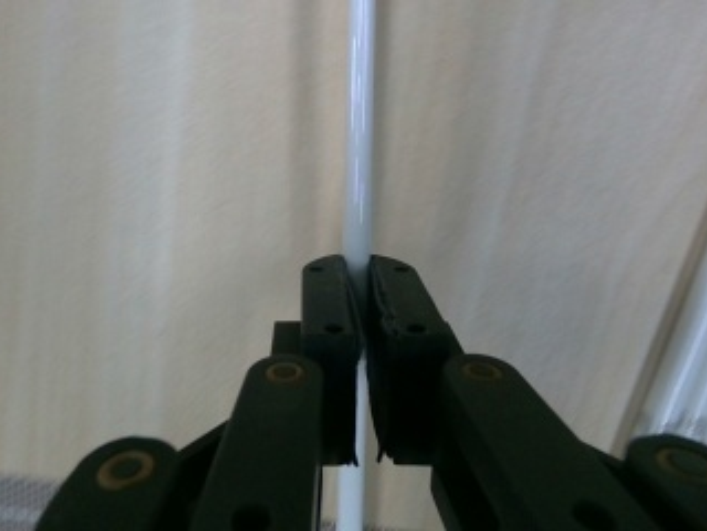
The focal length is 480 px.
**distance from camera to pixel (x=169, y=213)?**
Approx. 12 centimeters

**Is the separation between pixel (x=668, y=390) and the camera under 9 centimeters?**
Nope

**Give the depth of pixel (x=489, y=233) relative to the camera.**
Approx. 12 centimeters

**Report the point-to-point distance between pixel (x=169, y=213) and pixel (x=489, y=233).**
Approx. 8 centimeters

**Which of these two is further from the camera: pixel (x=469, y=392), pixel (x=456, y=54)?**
Pixel (x=456, y=54)

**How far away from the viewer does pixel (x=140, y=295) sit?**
Approx. 12 centimeters

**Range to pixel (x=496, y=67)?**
Approx. 11 centimeters

